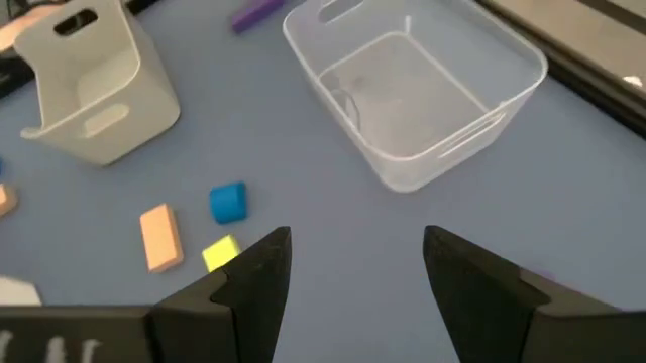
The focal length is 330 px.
In image terms, the vertical direction the blue block at (227,196) must move to reach the yellow-green block at (223,251) is down.
Sideways direction for the yellow-green block at (223,251) to reach alignment with the gripper, in image terms: right.
Horizontal side of the fingertips where the blue block at (227,196) appears: left
